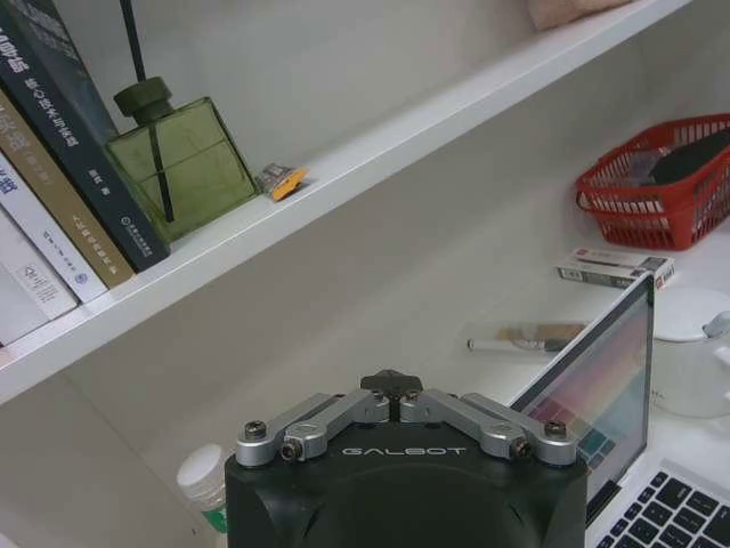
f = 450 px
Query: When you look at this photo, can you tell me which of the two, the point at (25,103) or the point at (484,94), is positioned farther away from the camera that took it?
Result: The point at (484,94).
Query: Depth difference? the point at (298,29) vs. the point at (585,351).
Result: 22.8 cm.
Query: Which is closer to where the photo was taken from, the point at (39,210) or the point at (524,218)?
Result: The point at (39,210).
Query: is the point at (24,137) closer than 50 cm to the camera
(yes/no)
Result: Yes.
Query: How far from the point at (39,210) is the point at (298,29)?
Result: 35.2 cm.
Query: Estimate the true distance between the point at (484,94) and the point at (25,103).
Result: 31.3 cm.
